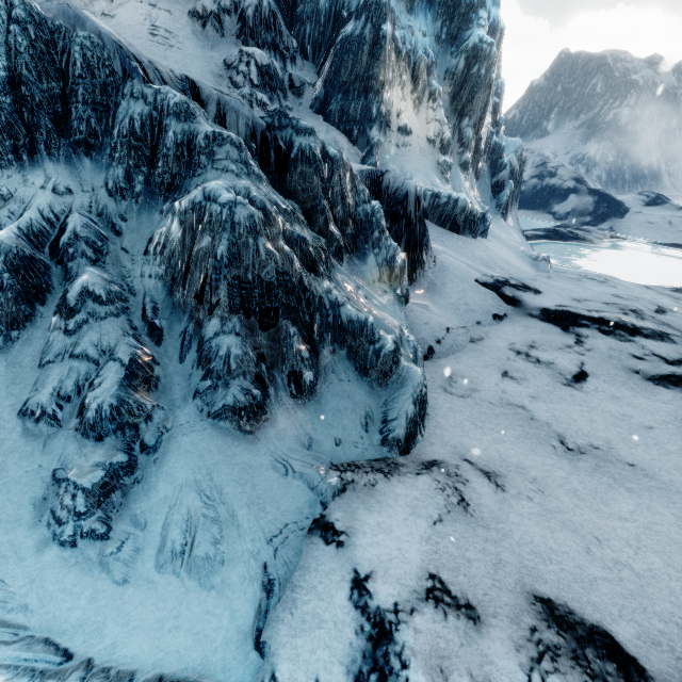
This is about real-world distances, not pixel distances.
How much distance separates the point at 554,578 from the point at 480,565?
0.81m

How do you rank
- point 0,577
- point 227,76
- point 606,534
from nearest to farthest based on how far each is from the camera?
point 0,577 < point 606,534 < point 227,76

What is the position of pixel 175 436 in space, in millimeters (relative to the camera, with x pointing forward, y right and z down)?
(3680, -1788, 1029)

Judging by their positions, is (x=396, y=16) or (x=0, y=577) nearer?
(x=0, y=577)

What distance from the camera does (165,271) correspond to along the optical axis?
14.5 feet

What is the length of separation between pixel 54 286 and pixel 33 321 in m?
0.46

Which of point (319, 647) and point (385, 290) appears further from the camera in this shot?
point (385, 290)

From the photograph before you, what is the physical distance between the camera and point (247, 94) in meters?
12.2

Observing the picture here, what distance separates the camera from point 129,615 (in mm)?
2697

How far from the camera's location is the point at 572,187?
135 ft

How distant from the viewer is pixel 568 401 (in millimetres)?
6492

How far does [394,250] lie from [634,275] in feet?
65.3

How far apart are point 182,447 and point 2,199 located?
3.71 metres

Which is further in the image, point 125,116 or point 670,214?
point 670,214

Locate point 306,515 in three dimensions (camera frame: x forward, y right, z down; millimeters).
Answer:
(3768, -383, 1925)

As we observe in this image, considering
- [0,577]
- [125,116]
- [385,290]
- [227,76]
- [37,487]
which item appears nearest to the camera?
[0,577]

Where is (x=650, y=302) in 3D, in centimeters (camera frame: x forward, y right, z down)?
(1254, 1138, -143)

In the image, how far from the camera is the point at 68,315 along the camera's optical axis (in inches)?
146

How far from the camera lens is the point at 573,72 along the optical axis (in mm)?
77750

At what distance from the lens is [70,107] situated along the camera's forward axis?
4680 millimetres

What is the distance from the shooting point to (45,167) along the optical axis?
14.6 feet

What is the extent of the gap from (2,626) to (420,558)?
3.37m

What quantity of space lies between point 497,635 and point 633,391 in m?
6.36
